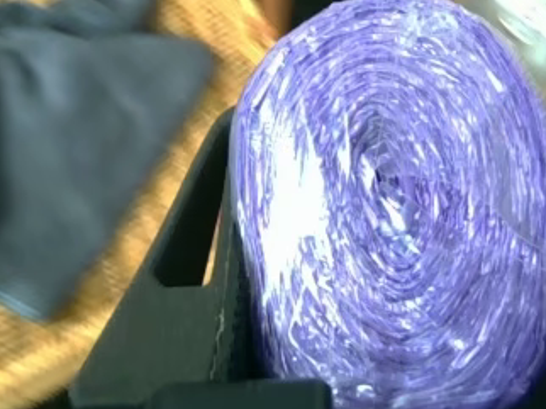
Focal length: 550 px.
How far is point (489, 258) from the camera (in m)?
0.077
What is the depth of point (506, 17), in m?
0.217
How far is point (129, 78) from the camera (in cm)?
30.6
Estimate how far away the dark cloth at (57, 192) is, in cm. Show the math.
Real span ≈ 15.4 cm
Edges: (37, 7), (69, 295)
Span in the image = √((69 - 37)² + (295 - 7)²) = 290 px
Depth = focal length · real span / span in the image = 550 · 15.4 / 290 = 29.2 cm
